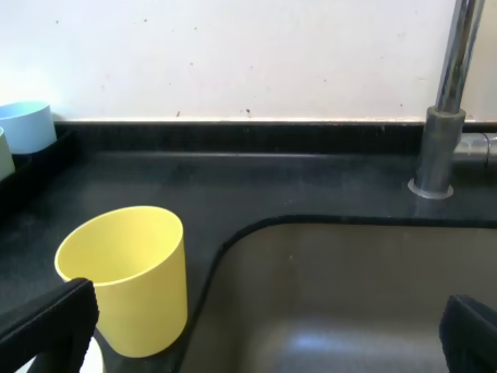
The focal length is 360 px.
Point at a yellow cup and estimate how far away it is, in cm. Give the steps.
Position in the image: (121, 252)
Edge pixels: (97, 217), (180, 332)
Size in pixels = √((180 - 97)² + (332 - 217)²) = 142 px
True size ≈ 9.9 cm
Distance = focal length × true size / size in pixels = 360 × 9.9 / 142 = 25.1 cm
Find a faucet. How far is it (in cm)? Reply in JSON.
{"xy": [448, 147], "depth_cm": 36.5}
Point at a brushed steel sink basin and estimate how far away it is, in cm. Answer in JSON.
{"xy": [325, 302], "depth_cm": 39.2}
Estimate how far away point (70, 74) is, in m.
0.488
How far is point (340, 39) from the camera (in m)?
0.431
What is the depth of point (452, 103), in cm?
35.2
